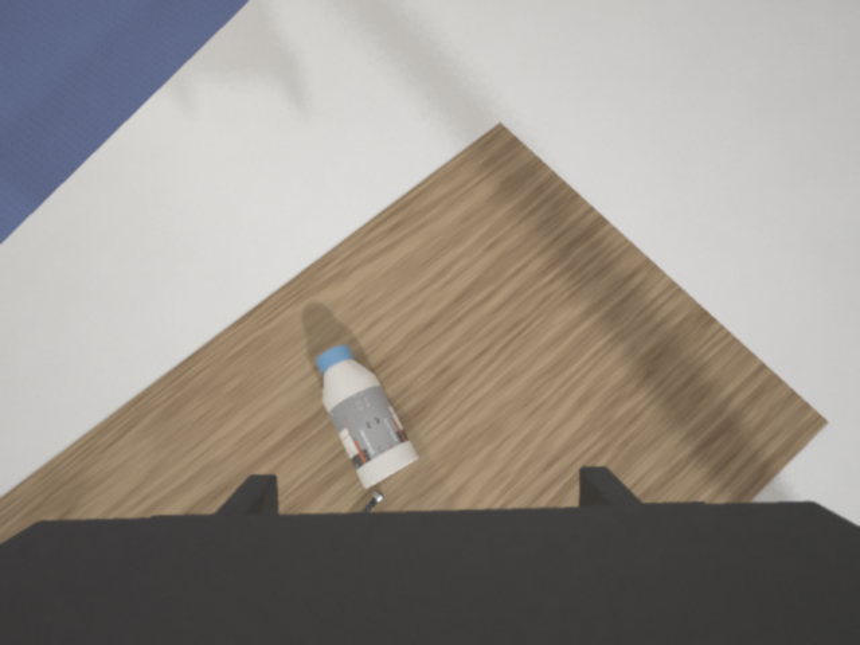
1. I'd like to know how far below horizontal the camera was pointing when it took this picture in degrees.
roughly 74 deg
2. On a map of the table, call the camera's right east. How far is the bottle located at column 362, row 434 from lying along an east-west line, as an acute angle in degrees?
roughly 61 deg
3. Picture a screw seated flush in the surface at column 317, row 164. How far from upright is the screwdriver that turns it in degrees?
roughly 0 deg
